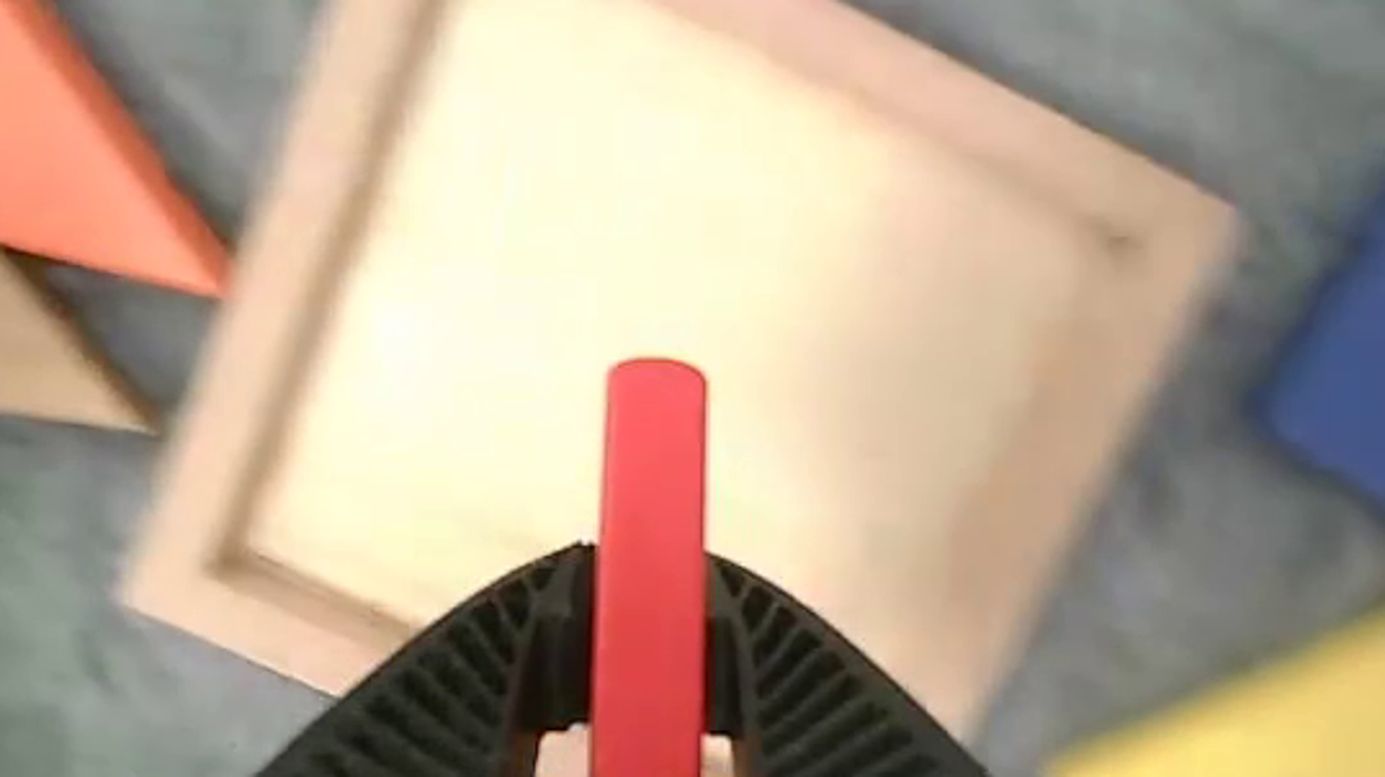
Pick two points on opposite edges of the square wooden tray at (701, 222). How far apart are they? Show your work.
Actual span ≈ 13.3 cm
Opposite edges: (260, 193), (1074, 535)
Span in pixels = √((1074 − 260)² + (535 − 193)²) = 883 px
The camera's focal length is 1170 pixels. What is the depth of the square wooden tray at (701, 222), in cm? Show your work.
Depth = focal length × actual span / span in pixels = 1170 × 13.3 / 883 = 17.6 cm
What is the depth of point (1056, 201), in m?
0.174
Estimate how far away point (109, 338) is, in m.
0.195
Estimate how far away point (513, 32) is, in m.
0.176
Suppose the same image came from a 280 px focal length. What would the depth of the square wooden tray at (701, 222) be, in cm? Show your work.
Depth = focal length × actual span / span in pixels = 280 × 13.3 / 883 = 4.2 cm
